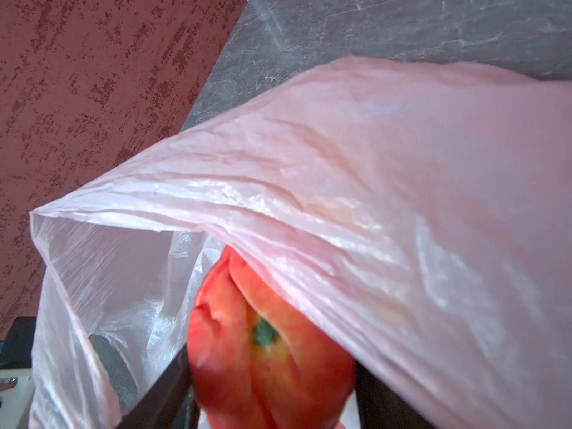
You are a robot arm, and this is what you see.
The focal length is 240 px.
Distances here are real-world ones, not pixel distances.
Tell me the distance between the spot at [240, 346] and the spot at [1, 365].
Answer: 199 millimetres
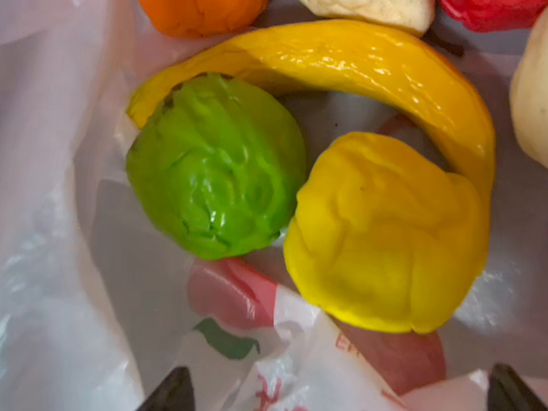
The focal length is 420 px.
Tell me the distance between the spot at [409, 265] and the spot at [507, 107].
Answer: 90 millimetres
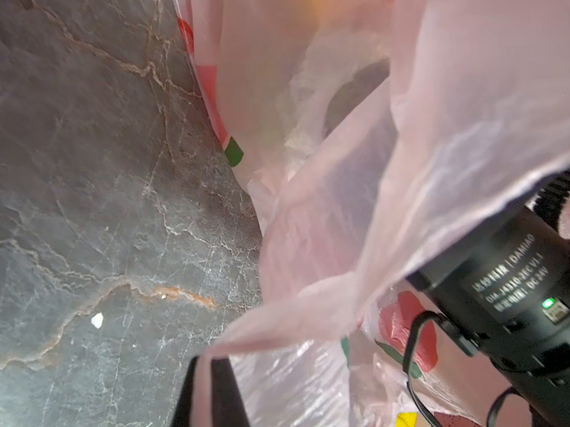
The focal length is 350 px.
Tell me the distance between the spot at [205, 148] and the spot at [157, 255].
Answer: 60 millimetres
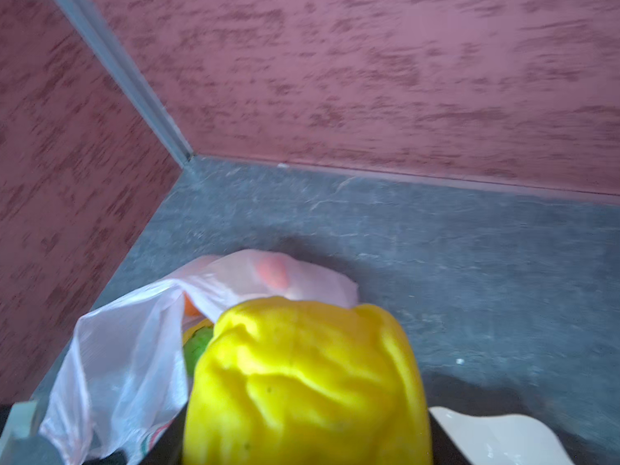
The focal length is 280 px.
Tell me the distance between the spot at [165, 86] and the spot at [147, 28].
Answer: 118 millimetres
